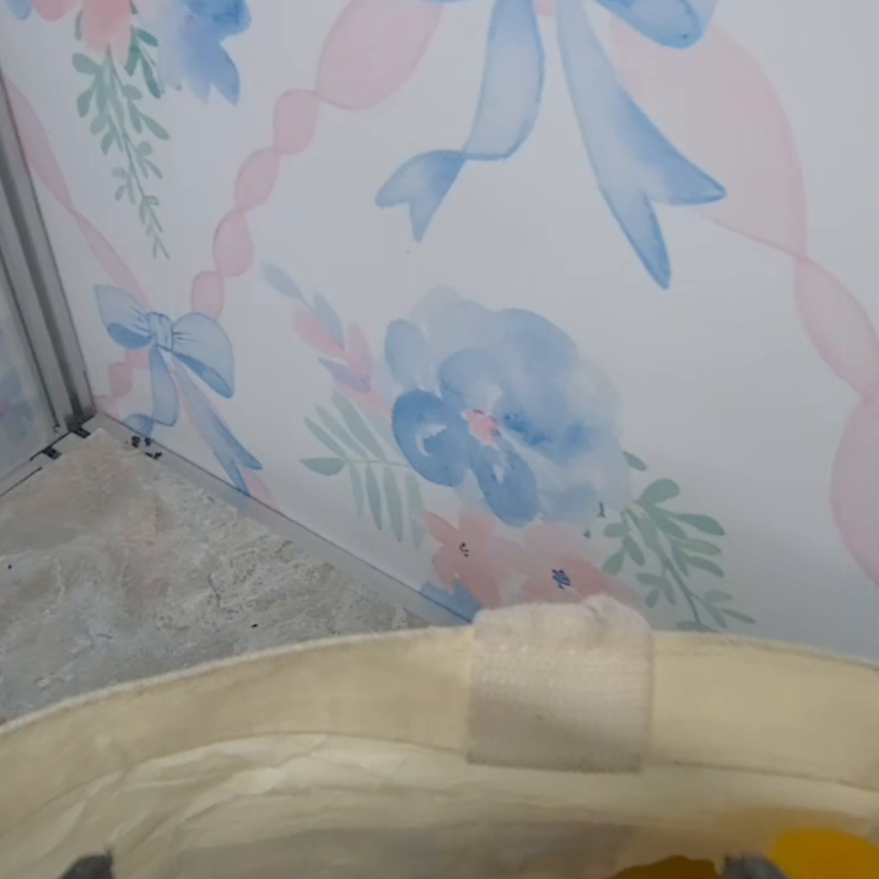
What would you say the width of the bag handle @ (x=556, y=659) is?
~0.04 m
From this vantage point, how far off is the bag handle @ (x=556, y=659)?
~0.17 m
